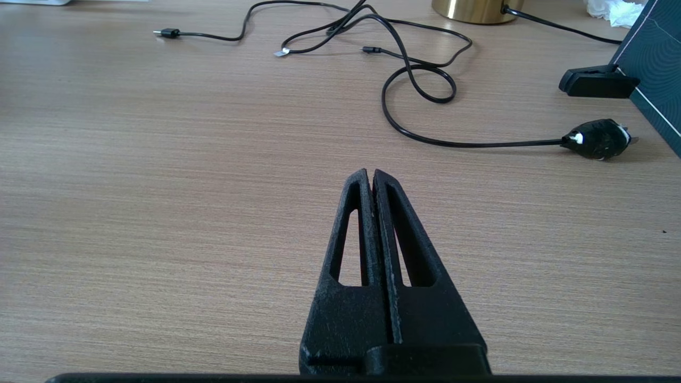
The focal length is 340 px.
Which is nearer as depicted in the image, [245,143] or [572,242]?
[572,242]

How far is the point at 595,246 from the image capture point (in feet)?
0.729

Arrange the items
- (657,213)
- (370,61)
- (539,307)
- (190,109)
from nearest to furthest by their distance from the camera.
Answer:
1. (539,307)
2. (657,213)
3. (190,109)
4. (370,61)

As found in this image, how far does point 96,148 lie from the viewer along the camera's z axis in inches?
11.09

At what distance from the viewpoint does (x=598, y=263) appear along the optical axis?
21.4 cm

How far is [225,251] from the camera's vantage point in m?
0.216

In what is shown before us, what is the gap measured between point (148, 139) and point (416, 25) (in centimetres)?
34.2

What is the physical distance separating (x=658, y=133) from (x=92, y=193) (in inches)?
18.35

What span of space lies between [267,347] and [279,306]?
0.023 meters

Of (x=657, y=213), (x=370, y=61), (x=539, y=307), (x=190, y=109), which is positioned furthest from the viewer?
(x=370, y=61)

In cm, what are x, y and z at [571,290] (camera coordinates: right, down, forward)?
(13.6, 5.8, 20.1)

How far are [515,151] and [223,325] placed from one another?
0.253 metres

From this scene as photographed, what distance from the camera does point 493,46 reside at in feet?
1.322

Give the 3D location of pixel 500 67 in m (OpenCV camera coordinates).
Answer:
(0.173, -0.136, 0.372)

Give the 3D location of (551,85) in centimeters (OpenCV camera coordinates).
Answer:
(21.7, -11.0, 35.1)

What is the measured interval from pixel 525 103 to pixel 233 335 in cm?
32.1

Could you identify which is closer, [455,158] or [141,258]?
[141,258]

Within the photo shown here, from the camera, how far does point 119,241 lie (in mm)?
220

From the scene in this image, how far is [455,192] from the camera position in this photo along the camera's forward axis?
252 millimetres

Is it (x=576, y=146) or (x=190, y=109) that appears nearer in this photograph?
(x=576, y=146)

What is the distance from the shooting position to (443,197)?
0.817 ft

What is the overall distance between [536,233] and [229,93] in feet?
0.948

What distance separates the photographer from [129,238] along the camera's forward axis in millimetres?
222
